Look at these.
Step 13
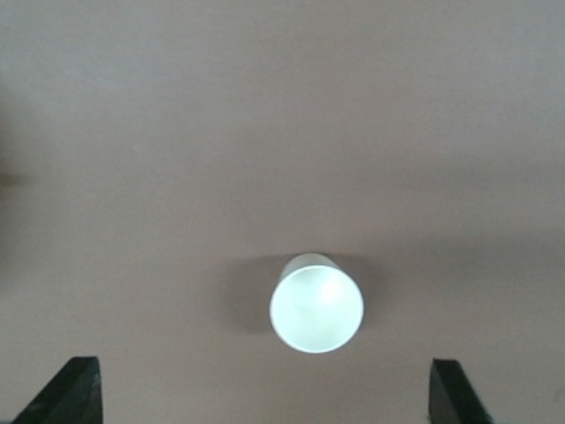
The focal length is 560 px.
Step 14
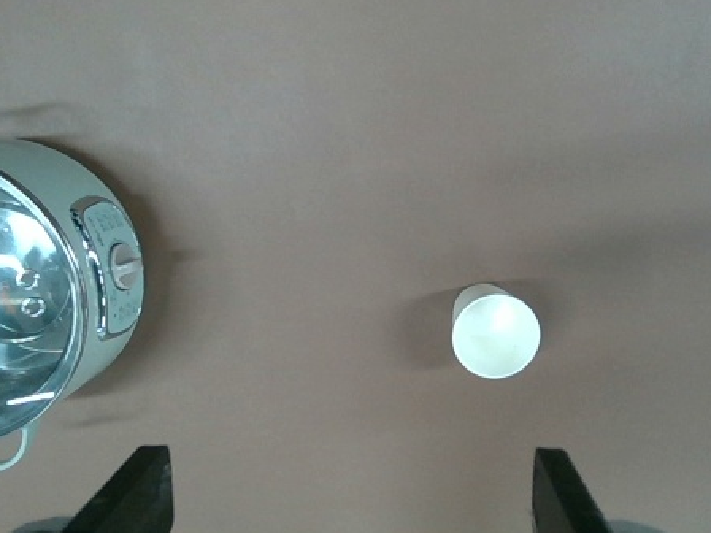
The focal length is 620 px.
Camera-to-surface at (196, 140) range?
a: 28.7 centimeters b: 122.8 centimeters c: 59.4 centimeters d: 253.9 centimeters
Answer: c
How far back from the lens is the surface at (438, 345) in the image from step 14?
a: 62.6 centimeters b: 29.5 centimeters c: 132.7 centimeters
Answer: a
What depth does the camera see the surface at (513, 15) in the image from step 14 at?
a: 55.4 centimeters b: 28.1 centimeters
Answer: a
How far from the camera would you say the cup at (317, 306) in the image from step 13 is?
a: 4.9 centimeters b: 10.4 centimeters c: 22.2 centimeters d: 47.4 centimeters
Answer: d
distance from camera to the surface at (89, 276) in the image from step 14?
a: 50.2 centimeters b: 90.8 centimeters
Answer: a
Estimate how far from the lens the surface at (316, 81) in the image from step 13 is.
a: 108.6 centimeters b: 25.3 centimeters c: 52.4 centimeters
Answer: c
